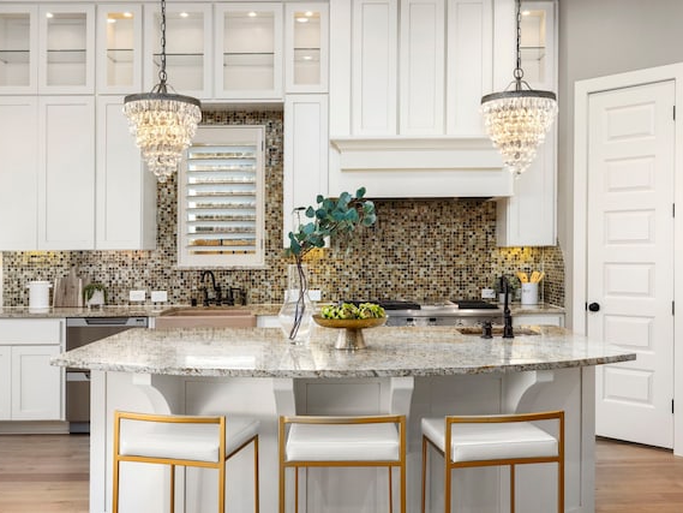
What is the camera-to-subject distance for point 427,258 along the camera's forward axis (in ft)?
17.4

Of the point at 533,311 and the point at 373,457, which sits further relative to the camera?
the point at 533,311

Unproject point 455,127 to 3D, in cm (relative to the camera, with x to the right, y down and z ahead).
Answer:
(86, -97, 476)

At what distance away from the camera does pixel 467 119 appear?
4775 millimetres

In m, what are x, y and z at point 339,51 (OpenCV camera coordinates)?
(-0.02, -1.54, 4.77)

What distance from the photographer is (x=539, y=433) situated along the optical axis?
2.44m

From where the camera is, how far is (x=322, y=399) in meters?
2.77

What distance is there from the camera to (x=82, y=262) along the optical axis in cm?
524

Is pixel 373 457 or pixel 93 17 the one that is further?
pixel 93 17

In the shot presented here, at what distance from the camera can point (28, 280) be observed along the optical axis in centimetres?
520

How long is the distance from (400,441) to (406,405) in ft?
0.82

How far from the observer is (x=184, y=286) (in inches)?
208

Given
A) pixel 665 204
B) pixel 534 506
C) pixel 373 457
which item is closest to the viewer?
pixel 373 457

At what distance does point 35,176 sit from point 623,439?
4717 mm

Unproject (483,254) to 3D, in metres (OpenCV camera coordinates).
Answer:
(1.18, -0.02, 5.29)

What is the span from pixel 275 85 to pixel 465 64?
145 centimetres

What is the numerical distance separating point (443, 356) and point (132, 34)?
3717 millimetres

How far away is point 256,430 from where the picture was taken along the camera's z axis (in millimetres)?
2582

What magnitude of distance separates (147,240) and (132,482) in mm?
2523

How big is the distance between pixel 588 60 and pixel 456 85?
3.15 feet

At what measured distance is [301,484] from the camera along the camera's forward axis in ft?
9.14

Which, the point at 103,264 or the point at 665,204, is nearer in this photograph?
the point at 665,204

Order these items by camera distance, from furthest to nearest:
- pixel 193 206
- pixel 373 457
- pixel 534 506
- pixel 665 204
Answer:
pixel 193 206 → pixel 665 204 → pixel 534 506 → pixel 373 457
